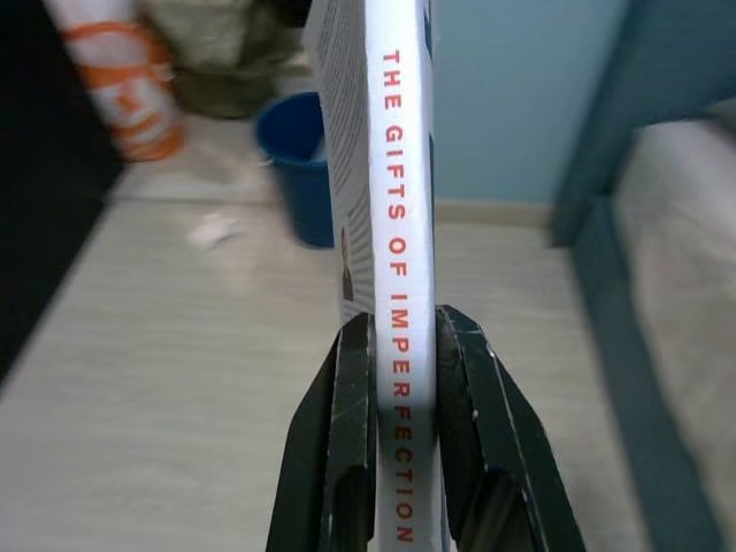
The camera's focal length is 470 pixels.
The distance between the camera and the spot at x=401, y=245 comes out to 9 centimetres.
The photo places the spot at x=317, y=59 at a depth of 15 centimetres.
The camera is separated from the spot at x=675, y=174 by 76 centimetres.
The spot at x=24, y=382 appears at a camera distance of 91 centimetres.
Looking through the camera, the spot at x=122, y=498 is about 79 centimetres away.
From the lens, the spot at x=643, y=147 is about 85 centimetres away.
